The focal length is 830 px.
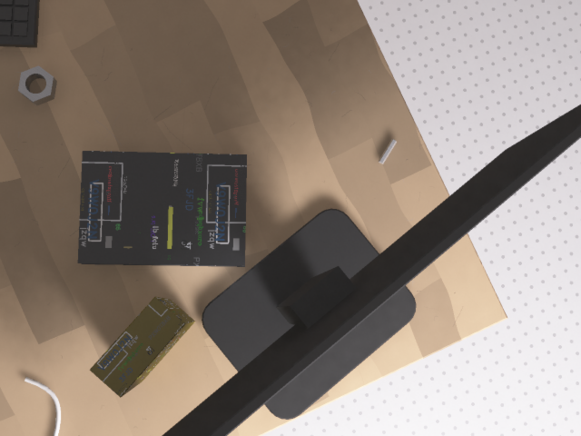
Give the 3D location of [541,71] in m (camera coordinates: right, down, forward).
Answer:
(0.578, -0.337, 1.909)

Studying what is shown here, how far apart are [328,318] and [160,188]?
1.212ft

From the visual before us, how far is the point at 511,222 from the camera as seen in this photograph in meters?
1.865

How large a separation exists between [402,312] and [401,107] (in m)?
0.254

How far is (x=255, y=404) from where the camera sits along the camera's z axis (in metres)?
0.556

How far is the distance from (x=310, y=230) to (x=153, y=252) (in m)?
0.188

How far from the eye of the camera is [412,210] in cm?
102.0

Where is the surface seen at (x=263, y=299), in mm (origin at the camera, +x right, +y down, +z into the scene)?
(-32, 97, 986)

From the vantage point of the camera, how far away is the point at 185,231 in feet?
3.203

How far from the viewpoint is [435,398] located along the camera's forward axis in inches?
71.30

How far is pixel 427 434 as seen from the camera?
1801 millimetres

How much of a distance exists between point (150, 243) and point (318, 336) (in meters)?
0.412

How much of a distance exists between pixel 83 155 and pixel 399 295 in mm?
412

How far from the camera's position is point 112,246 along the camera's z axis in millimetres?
969

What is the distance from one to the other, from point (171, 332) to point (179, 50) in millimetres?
387

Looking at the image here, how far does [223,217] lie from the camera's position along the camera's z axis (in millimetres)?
981

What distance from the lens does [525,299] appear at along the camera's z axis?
6.062 ft

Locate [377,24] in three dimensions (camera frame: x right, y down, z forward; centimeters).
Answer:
(19.8, -44.3, 189.7)
